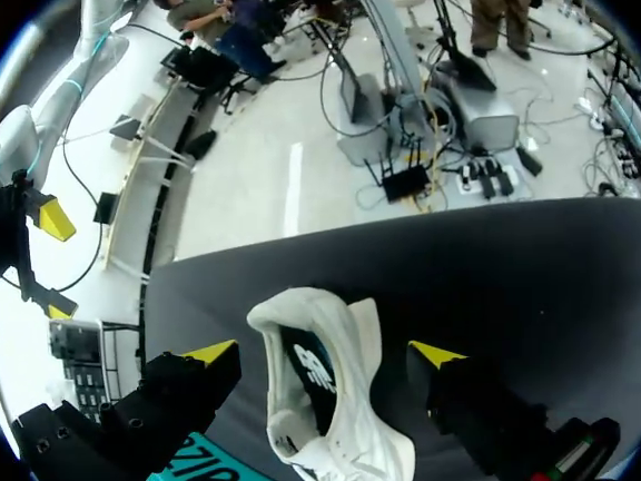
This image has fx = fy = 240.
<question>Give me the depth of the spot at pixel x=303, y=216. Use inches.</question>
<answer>The depth is 51.5 in.</answer>
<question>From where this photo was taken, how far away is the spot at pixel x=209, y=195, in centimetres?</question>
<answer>The camera is 195.0 cm from the spot at pixel x=209, y=195.</answer>
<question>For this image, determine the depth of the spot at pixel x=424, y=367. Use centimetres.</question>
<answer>The camera is 7.4 cm from the spot at pixel x=424, y=367.</answer>
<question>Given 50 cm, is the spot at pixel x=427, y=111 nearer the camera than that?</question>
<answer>no</answer>
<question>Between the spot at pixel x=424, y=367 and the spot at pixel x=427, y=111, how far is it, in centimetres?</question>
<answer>Just about 103.0 cm.</answer>
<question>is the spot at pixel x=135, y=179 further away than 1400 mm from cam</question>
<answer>yes</answer>
